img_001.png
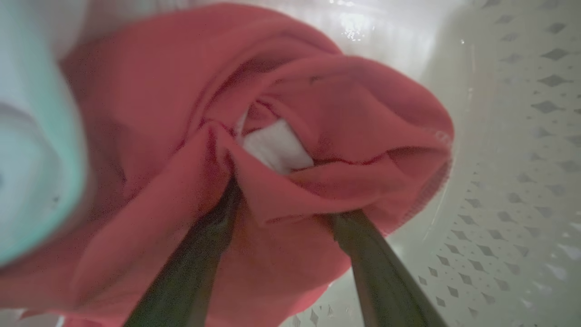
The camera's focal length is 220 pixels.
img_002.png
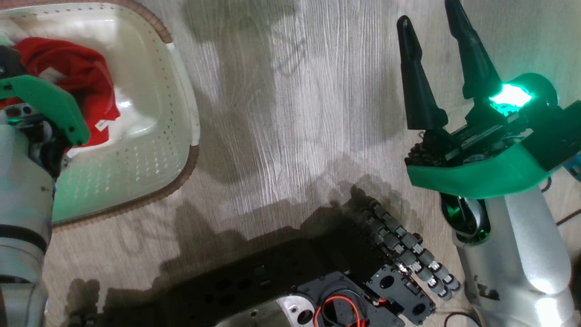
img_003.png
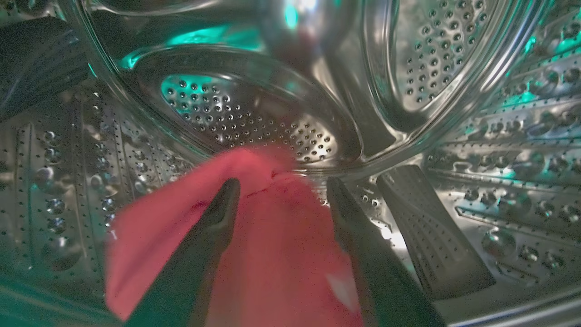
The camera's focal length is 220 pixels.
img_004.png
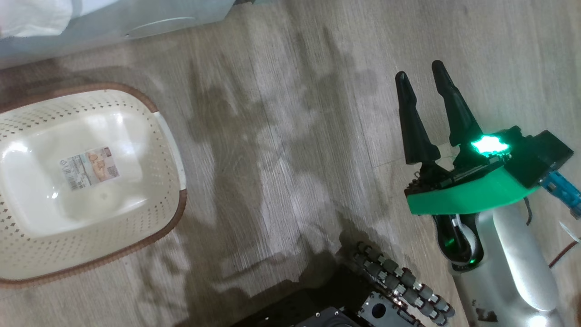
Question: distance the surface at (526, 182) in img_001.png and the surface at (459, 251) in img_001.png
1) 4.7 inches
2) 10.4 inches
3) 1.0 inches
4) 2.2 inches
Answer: 4) 2.2 inches

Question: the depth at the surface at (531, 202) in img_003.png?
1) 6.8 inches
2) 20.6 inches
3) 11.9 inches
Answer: 1) 6.8 inches

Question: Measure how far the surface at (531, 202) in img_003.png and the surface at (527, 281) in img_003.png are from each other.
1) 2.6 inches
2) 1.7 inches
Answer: 1) 2.6 inches

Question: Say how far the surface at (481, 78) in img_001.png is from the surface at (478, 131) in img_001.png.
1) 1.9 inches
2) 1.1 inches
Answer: 2) 1.1 inches

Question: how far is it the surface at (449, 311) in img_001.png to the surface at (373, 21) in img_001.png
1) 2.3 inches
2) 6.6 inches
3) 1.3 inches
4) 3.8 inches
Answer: 2) 6.6 inches

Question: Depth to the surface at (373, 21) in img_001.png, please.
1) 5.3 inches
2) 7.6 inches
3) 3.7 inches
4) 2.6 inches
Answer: 3) 3.7 inches

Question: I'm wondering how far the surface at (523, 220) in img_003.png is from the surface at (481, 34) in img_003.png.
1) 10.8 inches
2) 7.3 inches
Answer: 2) 7.3 inches

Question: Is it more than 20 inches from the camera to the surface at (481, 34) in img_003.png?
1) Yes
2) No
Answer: 2) No

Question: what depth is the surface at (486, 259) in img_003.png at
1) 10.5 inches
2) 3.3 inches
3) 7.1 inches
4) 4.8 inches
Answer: 3) 7.1 inches

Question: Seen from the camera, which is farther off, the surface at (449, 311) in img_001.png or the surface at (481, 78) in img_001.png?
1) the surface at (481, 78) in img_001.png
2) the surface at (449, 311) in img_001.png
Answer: 2) the surface at (449, 311) in img_001.png

